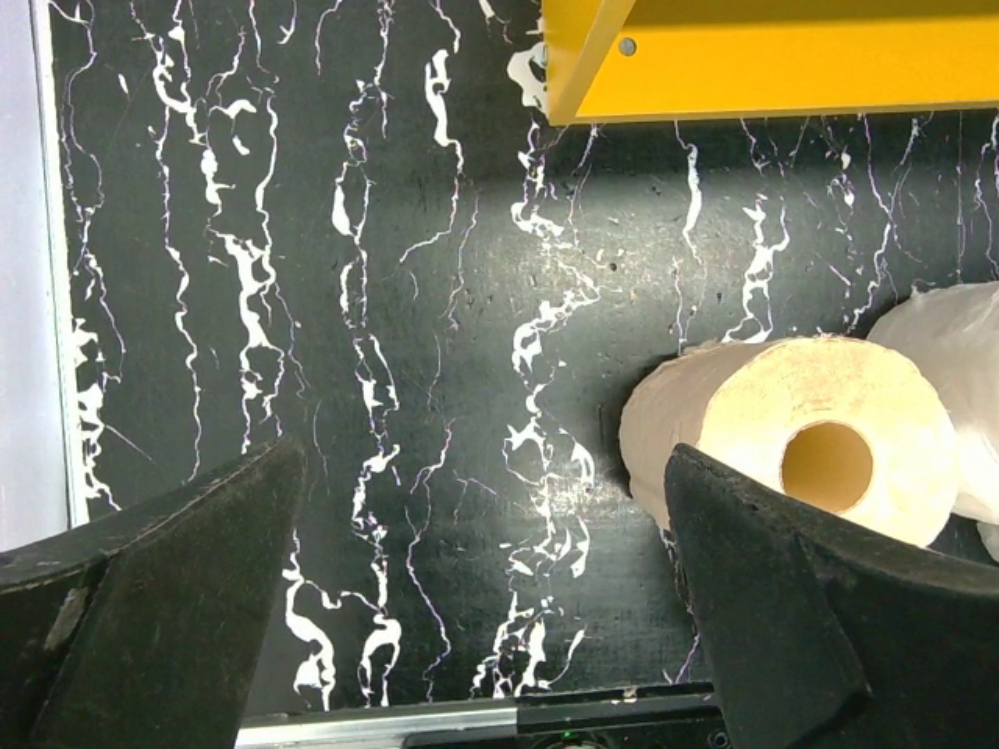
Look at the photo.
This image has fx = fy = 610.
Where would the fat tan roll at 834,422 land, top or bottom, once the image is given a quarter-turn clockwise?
bottom
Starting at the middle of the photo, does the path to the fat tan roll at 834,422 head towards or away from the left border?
away from
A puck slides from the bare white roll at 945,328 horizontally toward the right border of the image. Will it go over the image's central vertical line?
no
